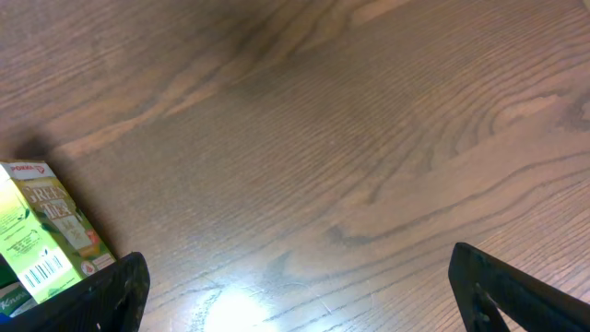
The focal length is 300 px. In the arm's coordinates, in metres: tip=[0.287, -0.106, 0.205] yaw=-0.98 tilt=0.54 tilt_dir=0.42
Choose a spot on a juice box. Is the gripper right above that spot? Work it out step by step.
Juice box: at (53, 250)
Where the gripper would land: (272, 219)
Gap right in the picture ≈ -0.175 m
Gap up in the picture ≈ -0.020 m
Picture right, in the arm's axes = (cos(yaw), sin(yaw)) = (cos(-0.98), sin(-0.98)) = (0.557, -0.830)
Picture up, in the arm's axes = (-sin(yaw), cos(yaw)) = (0.830, 0.557)
Move = gap right * picture right + gap up * picture up = -0.175 * (0.557, -0.830) + (-0.020) * (0.830, 0.557) = (-0.114, 0.134) m
Goal = tip + move = (0.287, -0.106) + (-0.114, 0.134) = (0.173, 0.028) m
Distance to move = sqrt((-0.114)^2 + 0.134^2) = 0.176 m
Lined up (within 0.02 m)? 0.176 >= 0.02, so no
